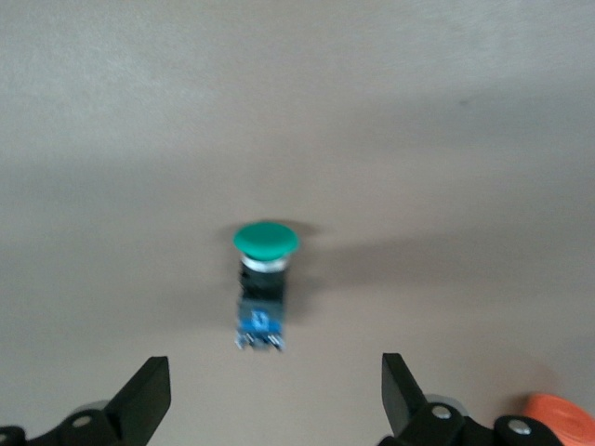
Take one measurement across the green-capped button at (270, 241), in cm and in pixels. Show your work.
Real size ~ 3.8 cm
Edges: (233, 241), (298, 241)
Apparent size = 298 - 233 = 65 px
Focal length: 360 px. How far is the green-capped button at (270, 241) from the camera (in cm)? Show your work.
Depth = focal length * real size / apparent size = 360 * 3.8 / 65 = 21.0 cm
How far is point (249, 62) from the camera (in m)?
0.202
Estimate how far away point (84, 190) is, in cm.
22.5
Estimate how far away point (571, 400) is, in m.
0.284
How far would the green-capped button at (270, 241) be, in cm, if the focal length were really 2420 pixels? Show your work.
Depth = focal length * real size / apparent size = 2420 * 3.8 / 65 = 141.5 cm
